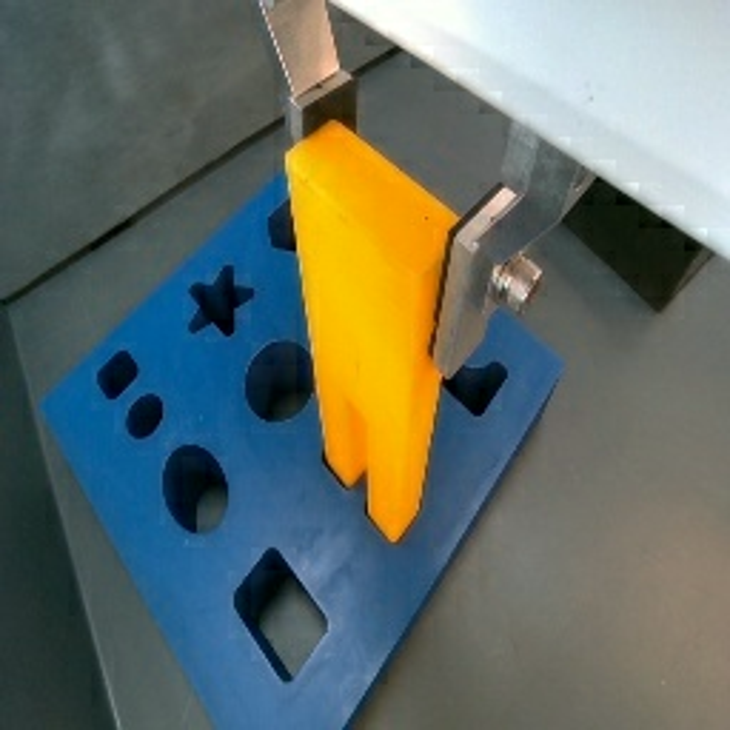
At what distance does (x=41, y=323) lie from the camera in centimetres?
36.4

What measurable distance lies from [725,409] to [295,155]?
32.1 centimetres

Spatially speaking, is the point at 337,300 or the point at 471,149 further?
the point at 471,149

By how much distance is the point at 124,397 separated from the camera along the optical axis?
273mm

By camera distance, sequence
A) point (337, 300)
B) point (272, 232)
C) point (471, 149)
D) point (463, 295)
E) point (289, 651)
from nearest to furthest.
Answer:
point (463, 295) → point (337, 300) → point (289, 651) → point (272, 232) → point (471, 149)

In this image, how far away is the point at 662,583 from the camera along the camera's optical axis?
25.8 cm

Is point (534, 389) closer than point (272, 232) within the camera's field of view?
Yes

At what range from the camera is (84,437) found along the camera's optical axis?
26.3cm

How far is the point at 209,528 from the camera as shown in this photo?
0.286 m

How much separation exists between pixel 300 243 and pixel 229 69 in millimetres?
335

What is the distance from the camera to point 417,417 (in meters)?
0.156

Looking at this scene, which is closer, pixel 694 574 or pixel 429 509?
pixel 429 509

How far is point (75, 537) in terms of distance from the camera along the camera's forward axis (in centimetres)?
29.0

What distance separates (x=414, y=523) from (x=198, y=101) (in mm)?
348

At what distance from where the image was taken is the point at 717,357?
31.3 centimetres

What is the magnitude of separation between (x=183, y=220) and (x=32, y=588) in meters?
0.246

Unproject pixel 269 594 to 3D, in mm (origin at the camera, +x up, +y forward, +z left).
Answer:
(-99, 260, 51)

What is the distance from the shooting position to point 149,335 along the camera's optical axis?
0.952 feet

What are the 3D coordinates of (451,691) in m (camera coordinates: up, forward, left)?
(-0.133, 0.244, -0.052)

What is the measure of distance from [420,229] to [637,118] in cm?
5.8

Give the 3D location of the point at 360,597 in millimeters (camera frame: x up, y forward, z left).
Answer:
(-84, 219, -2)

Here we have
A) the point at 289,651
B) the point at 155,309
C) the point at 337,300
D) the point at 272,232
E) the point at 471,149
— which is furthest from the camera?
the point at 471,149

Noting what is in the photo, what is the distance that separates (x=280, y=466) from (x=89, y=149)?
0.291 metres
